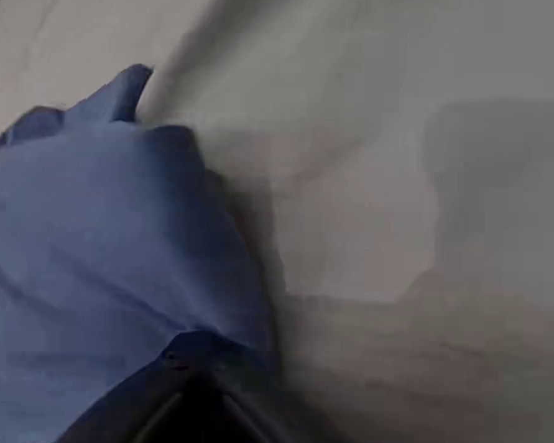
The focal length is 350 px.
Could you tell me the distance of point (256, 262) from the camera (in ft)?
0.39

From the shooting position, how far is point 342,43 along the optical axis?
103mm

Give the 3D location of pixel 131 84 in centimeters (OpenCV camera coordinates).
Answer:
(-6.7, -6.5, 14.7)

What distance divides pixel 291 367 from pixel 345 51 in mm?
101

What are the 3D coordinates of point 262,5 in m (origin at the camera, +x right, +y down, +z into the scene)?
(-0.003, -0.083, 0.120)

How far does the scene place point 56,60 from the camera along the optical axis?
0.23 meters

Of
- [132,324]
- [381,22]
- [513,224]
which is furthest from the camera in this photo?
[132,324]

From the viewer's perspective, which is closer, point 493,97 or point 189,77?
point 493,97

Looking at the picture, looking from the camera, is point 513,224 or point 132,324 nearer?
point 513,224

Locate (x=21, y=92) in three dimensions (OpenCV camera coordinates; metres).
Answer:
(-0.252, -0.128, 0.273)

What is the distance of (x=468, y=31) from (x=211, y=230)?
0.331 feet

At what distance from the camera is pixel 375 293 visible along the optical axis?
9.6 cm

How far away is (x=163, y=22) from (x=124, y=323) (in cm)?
14.1

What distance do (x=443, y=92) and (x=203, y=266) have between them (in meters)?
0.09

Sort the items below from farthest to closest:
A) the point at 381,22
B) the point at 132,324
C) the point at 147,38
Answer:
the point at 147,38 > the point at 132,324 > the point at 381,22

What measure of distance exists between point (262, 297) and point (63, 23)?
0.29 meters

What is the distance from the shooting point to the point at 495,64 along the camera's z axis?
0.07 meters

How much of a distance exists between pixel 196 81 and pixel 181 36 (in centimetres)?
2.4

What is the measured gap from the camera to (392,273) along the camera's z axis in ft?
0.31

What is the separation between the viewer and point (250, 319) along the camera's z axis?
11.0cm

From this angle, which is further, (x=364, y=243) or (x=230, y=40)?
(x=230, y=40)

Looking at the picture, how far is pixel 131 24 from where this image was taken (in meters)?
0.16

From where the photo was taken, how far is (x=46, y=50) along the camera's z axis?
0.25 meters
